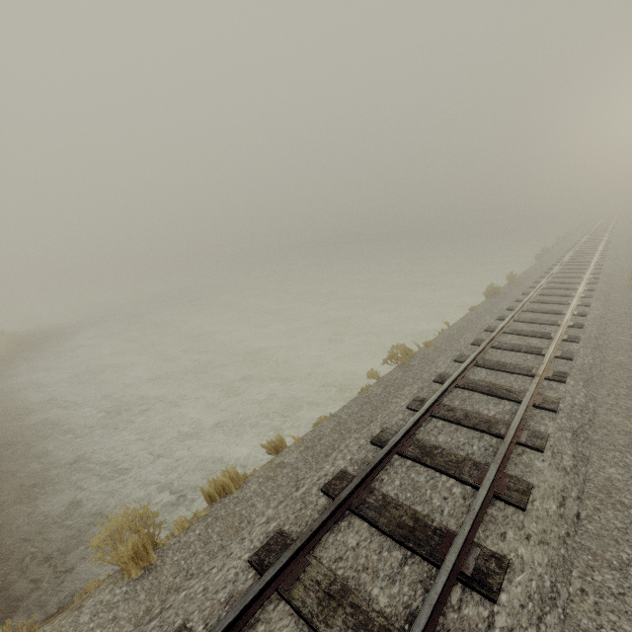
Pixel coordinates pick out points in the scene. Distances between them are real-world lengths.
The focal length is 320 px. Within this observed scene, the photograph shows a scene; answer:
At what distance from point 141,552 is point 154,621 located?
1.03m

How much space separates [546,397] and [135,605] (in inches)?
309

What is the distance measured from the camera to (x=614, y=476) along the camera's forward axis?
488 cm

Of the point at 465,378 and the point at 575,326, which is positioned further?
the point at 575,326

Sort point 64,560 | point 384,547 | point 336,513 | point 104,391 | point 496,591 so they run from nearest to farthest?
point 496,591
point 384,547
point 336,513
point 64,560
point 104,391

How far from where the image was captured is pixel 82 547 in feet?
17.8

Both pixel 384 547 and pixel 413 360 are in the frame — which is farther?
pixel 413 360

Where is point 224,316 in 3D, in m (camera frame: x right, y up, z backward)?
(-6.12, -0.03, -21.16)

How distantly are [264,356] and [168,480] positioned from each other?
7.07 meters

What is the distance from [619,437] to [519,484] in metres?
2.60

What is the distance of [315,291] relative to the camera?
26.9 metres

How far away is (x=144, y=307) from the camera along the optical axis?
26297mm

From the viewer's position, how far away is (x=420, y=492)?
4.82 metres

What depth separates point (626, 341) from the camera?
30.6 ft

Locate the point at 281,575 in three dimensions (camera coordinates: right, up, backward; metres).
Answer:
(-0.41, -3.11, -3.79)

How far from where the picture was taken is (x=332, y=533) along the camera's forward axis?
170 inches

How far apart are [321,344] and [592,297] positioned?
37.9ft

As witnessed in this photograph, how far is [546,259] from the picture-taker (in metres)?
24.1

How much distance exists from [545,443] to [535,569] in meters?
2.37

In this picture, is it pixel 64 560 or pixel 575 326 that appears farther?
pixel 575 326

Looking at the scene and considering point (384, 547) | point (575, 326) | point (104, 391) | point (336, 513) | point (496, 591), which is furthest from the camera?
point (104, 391)

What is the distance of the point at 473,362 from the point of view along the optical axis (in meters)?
8.52
